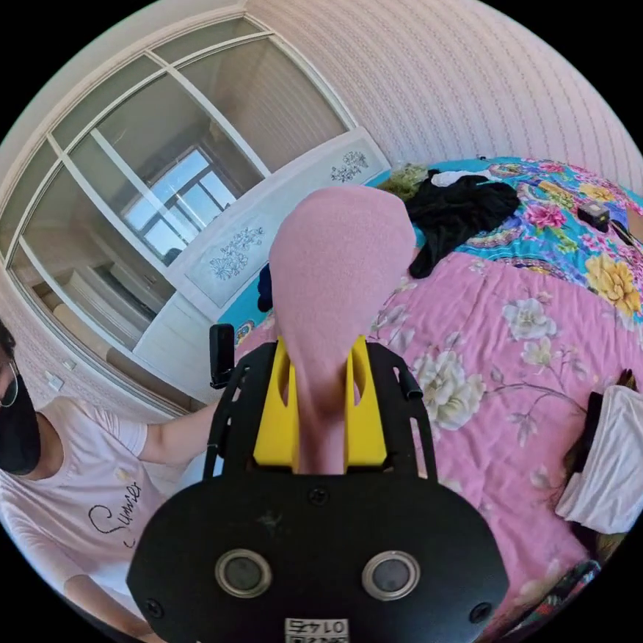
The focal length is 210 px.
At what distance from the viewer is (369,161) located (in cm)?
131.3

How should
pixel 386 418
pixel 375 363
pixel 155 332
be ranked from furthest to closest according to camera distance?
pixel 155 332
pixel 375 363
pixel 386 418

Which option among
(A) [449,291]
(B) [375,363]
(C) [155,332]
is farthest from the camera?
(C) [155,332]

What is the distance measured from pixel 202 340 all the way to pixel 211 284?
0.45m

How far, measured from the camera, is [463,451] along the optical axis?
0.794 ft

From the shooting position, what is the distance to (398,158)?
4.202 feet

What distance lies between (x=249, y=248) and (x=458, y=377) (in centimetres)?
122.7

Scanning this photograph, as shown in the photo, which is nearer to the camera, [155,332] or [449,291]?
[449,291]

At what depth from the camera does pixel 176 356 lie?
1.27m

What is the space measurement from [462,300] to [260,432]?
49.4 cm

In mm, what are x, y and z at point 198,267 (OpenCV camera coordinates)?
(-733, -332, 1090)

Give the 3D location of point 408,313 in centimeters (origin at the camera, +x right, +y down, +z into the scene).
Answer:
(21.3, -2.0, 48.2)

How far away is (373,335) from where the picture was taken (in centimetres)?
50.5

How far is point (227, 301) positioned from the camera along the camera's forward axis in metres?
1.22

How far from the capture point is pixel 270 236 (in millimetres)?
1203

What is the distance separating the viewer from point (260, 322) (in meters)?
0.90

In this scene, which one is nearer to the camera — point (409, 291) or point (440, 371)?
point (440, 371)

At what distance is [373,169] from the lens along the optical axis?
53.07 inches

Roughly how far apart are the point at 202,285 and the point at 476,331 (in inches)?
51.68

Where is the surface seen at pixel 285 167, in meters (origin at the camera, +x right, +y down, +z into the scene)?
(-0.220, -0.989, 1.114)

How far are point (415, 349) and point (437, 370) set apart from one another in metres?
0.07

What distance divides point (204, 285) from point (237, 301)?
0.23m

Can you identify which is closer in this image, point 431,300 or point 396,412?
point 396,412
